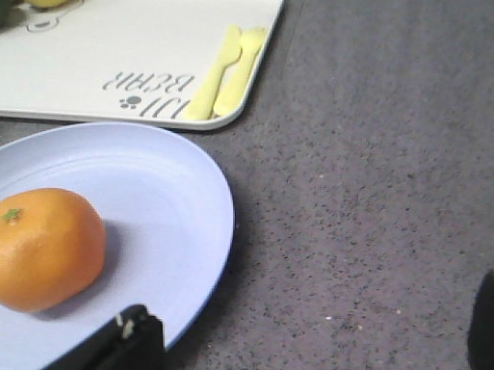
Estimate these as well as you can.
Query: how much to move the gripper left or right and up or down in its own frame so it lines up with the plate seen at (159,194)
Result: left by 0.111 meters, then down by 0.045 meters
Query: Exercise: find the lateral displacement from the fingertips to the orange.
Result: left by 0.145 meters
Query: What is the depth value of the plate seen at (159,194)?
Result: 0.352 meters
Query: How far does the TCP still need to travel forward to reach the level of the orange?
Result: 0.145 meters
